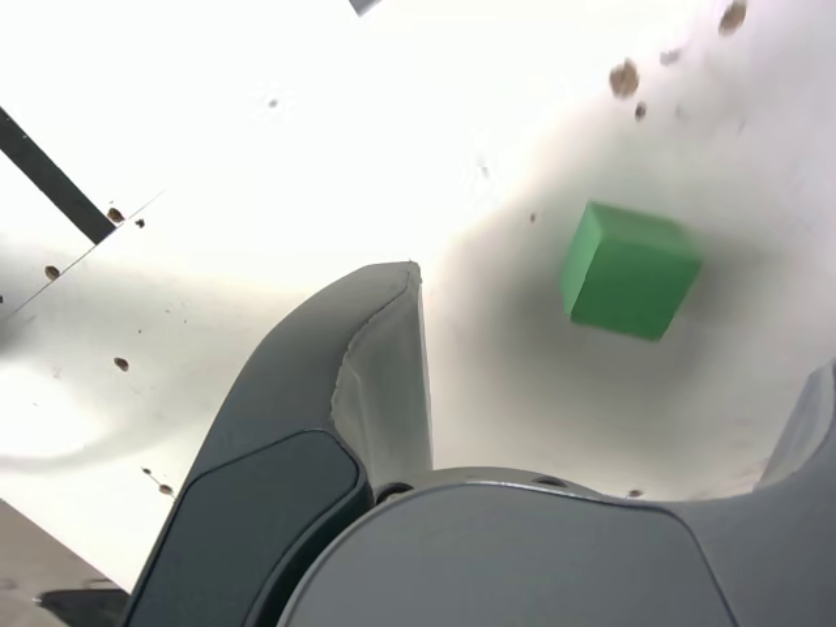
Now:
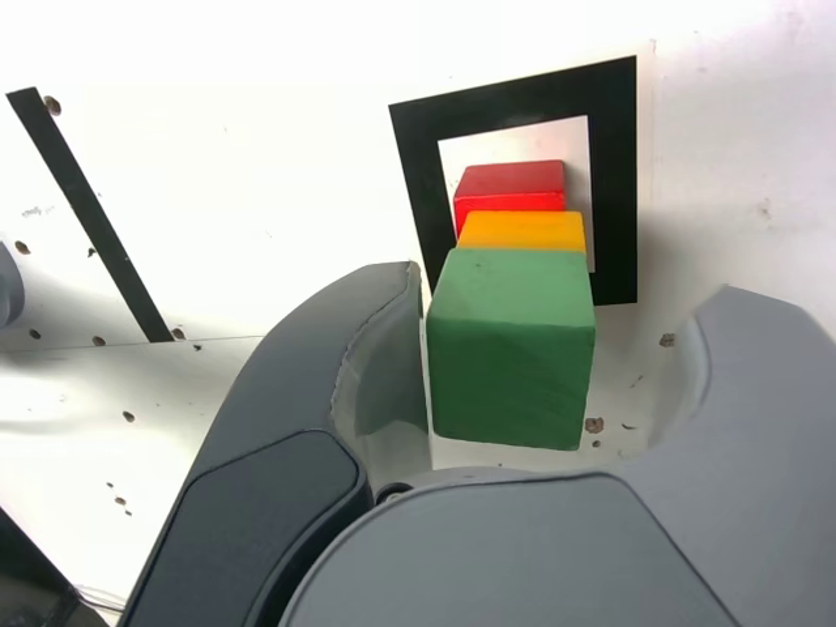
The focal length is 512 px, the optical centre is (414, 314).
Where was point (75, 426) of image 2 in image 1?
[82, 405]
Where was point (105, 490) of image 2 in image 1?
[145, 481]
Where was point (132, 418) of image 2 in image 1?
[126, 365]
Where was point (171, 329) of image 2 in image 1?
[107, 213]
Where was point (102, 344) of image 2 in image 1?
[56, 274]
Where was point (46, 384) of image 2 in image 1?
[34, 361]
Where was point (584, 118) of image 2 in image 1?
out of view
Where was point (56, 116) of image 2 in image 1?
out of view
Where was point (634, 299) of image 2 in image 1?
out of view
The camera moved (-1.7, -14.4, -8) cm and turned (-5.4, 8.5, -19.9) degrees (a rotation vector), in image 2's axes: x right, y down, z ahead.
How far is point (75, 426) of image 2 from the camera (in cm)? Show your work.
Same point in image 1: (82, 405)
Lens distortion: small
Corrected for the turn = (82, 405) rotated by (5.4, -8.5, 19.9) degrees = (-41, 219)
Disparity in y = 219 − 426 = -207 px
Pixels from centre = 219 − 314 = -95 px
Depth = (focal length × move down − pixels from centre × move ahead) ÷ disparity = (512 × (-14.4) − (-95) × (-8)) ÷ (-207) = (-7372.8 − 760) ÷ (-207) = -8132.8 ÷ (-207) = 39.3 cm
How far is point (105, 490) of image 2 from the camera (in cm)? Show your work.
Same point in image 1: (145, 481)
Lens distortion: small
Corrected for the turn = (145, 481) rotated by (5.4, -8.5, 19.9) degrees = (9, 322)
Disparity in y = 322 − 490 = -168 px
Pixels from centre = 322 − 314 = 8 px
Depth = (focal length × move down − pixels from centre × move ahead) ÷ disparity = (512 × (-14.4) − 8 × (-8)) ÷ (-168) = (-7372.8 − (-64)) ÷ (-168) = -7308.8 ÷ (-168) = 43.5 cm
